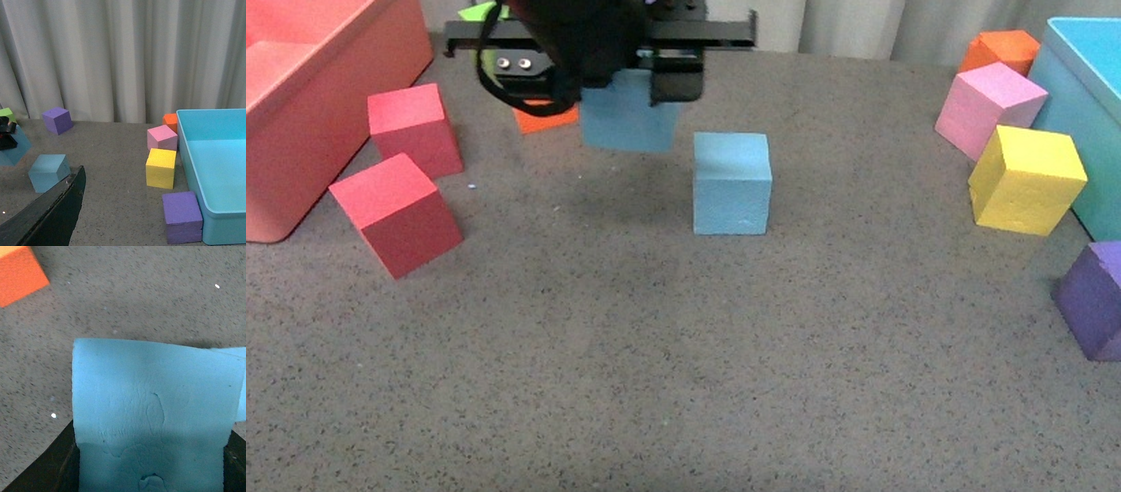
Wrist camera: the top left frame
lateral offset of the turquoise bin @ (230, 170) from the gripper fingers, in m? 0.192 m right
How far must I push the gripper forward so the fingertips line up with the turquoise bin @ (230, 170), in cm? 30.0 cm
